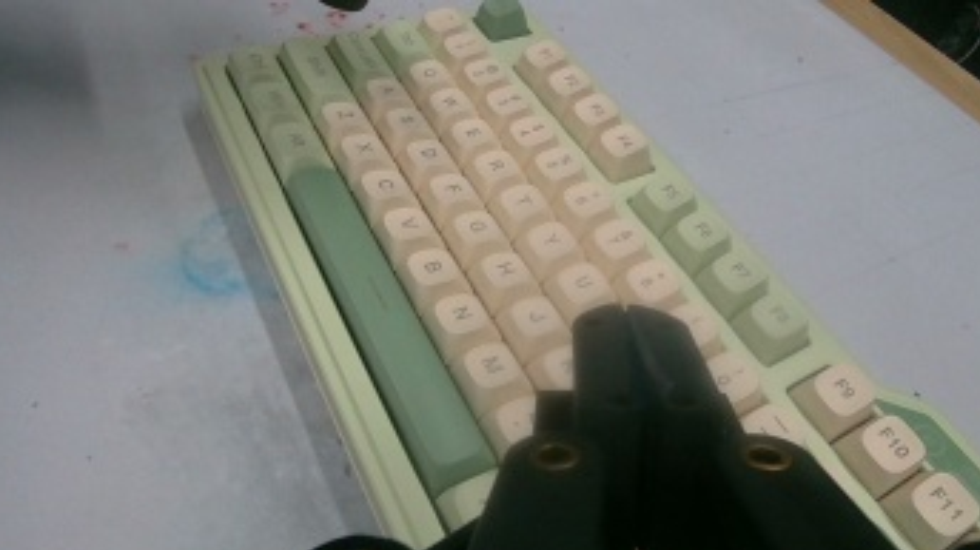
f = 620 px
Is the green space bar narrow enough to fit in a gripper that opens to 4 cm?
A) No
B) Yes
B
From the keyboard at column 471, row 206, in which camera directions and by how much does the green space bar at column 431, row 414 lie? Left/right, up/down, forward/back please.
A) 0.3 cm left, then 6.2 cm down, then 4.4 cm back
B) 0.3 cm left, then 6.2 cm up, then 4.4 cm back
A
